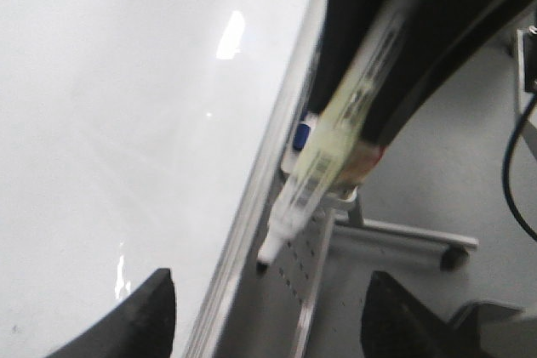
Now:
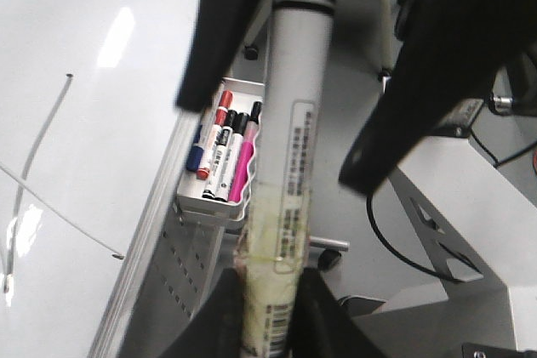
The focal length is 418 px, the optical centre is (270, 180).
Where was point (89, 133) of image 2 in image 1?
[197, 99]
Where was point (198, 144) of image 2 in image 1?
[305, 122]
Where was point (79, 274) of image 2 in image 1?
[189, 235]
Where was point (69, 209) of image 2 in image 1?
[179, 172]
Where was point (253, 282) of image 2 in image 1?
moved
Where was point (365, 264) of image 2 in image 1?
[498, 264]
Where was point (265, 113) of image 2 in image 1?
moved
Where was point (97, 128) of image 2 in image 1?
[204, 95]
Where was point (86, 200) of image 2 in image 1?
[195, 164]
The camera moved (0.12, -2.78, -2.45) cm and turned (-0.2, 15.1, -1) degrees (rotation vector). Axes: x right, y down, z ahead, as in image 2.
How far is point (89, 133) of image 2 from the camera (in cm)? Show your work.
Match in image 1: (197, 99)
Lens distortion: small
With the camera's turn undone = (197, 99) rotated by (0.2, -15.1, 1) degrees = (77, 88)
Parallax in y = 88 - 133 = -45 px
Pixels from centre = 88 - 180 = -92 px
Depth = (focal length × move down - pixels from centre × move ahead) / parallax = (418 × (-2.78) - (-92) × (-2.45)) / (-45) = (-1162.04 - 225.4) / (-45) = -1387.44 / (-45) = 30.8 cm
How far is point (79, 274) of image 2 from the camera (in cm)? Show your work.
Match in image 1: (189, 235)
Lens distortion: small
With the camera's turn undone = (189, 235) rotated by (0.2, -15.1, 1) degrees = (65, 236)
Parallax in y = 236 - 274 = -38 px
Pixels from centre = 236 - 180 = 56 px
Depth = (focal length × move down - pixels from centre × move ahead) / parallax = (418 × (-2.78) - 56 × (-2.45)) / (-38) = (-1162.04 - (-137.2)) / (-38) = -1024.84 / (-38) = 27.0 cm
